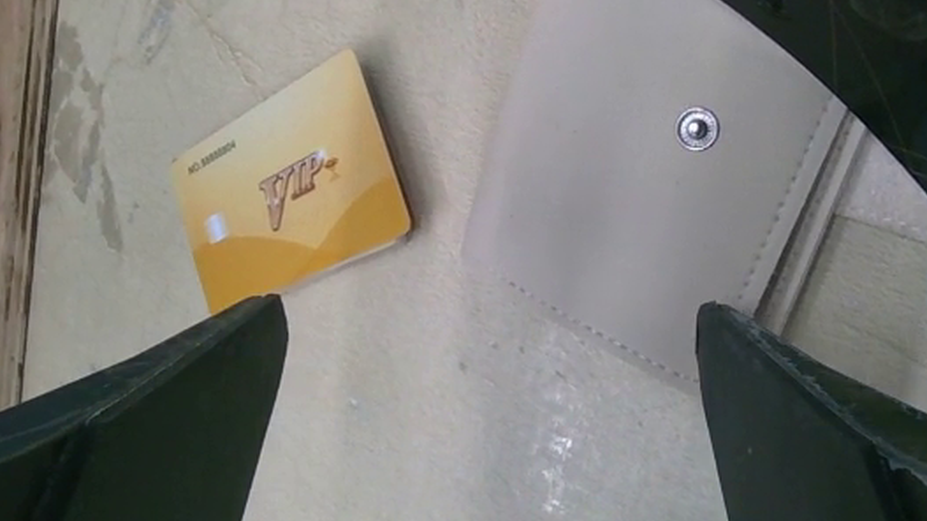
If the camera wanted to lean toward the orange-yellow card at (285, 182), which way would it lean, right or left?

left

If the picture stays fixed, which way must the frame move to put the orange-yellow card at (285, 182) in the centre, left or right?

left

